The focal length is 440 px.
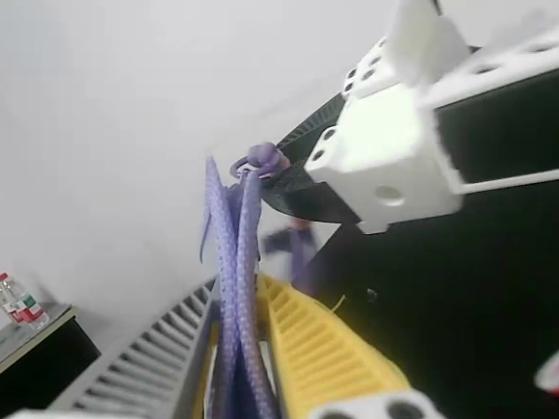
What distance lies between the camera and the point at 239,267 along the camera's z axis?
119 millimetres

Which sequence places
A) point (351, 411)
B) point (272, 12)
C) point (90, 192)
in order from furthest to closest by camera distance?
point (90, 192) > point (272, 12) > point (351, 411)

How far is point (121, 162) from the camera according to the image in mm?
1098

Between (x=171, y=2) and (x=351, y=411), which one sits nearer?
(x=351, y=411)

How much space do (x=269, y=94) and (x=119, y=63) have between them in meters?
0.35

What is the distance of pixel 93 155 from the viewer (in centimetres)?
111.1

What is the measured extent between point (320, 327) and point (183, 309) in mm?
33

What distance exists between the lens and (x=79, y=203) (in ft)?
3.93

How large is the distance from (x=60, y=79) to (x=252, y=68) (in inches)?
18.92

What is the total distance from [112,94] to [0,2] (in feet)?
1.08

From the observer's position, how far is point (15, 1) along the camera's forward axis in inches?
38.68

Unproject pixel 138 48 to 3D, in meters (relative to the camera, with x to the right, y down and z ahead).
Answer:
(-0.307, -0.350, 0.950)

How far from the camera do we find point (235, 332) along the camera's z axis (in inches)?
4.39

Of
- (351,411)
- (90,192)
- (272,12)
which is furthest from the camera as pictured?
(90,192)

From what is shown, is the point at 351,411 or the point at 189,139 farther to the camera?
the point at 189,139

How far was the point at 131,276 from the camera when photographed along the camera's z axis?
1283mm

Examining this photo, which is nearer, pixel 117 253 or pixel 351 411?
pixel 351 411

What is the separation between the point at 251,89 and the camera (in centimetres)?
92.6

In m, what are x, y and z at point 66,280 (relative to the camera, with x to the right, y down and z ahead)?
(-0.648, 0.217, 1.346)

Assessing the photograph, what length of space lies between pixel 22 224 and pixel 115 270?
0.980 feet

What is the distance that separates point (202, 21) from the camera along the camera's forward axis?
35.06 inches

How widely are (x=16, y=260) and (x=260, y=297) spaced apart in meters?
1.48

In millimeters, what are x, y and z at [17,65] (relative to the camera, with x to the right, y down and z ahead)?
(-630, -346, 1051)
